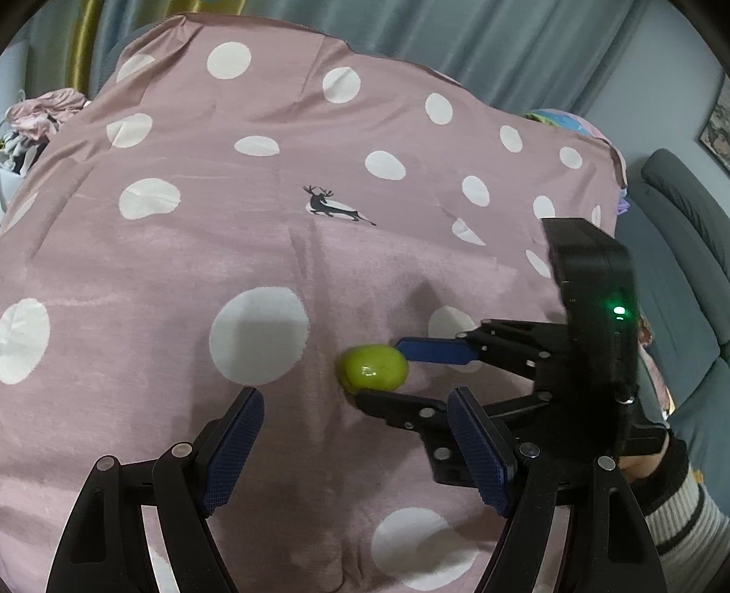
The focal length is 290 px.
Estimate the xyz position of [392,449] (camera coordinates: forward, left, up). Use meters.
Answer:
(0.176, -0.019, -0.102)

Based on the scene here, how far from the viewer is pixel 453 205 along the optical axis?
1.525ft

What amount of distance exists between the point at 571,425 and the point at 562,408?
0.011m

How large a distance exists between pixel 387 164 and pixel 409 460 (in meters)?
0.424

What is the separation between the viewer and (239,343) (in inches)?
6.73

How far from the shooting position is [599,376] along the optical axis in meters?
0.083

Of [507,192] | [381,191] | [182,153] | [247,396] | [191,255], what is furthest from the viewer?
[507,192]

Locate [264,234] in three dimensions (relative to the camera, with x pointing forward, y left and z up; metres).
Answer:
(0.239, 0.086, 0.054)

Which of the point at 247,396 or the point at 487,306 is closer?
the point at 247,396

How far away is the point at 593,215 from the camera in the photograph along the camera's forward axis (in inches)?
22.08

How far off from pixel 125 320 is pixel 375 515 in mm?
207

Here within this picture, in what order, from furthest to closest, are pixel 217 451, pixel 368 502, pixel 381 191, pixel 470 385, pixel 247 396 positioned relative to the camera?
pixel 381 191 → pixel 470 385 → pixel 368 502 → pixel 247 396 → pixel 217 451

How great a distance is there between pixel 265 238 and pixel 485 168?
499 mm

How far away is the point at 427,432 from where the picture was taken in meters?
0.124

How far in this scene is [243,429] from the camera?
0.290 ft

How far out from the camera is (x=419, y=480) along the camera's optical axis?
16.7cm

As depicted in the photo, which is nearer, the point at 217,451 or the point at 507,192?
the point at 217,451

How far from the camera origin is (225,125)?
1.146ft

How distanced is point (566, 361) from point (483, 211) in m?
0.439

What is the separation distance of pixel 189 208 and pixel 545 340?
0.312 m

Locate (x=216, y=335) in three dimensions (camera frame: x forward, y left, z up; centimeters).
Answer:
(17.2, 9.7, -2.4)

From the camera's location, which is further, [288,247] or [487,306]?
[487,306]

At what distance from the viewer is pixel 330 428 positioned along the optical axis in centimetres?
15.4
